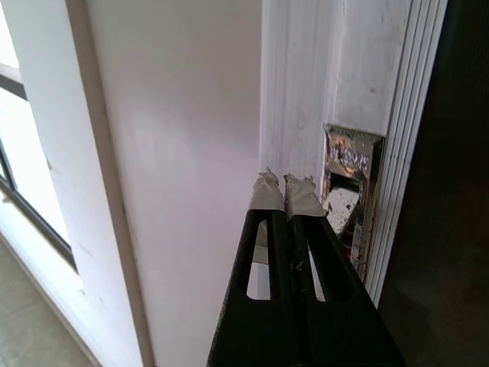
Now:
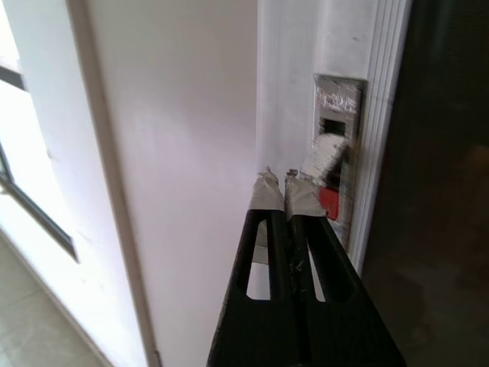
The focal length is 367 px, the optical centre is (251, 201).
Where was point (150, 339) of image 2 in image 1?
[149, 354]
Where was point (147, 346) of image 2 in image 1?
[146, 362]
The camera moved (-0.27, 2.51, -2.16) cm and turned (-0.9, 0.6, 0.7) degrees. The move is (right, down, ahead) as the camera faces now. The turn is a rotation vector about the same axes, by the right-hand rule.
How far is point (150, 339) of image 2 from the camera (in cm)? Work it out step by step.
In image 1: (149, 354)
Lens distortion: small
With the camera's turn undone = (149, 354) rotated by (0.9, -0.6, -0.7) degrees = (147, 349)
Disparity in y = 349 - 339 = 10 px
Pixels from centre = 349 - 201 = 148 px
Depth = (focal length · move down - pixels from centre · move ahead) / disparity = (367 · 2.51 - 148 · (-2.16)) / 10 = (921.17 - (-319.68)) / 10 = 1240.85 / 10 = 124.1 cm
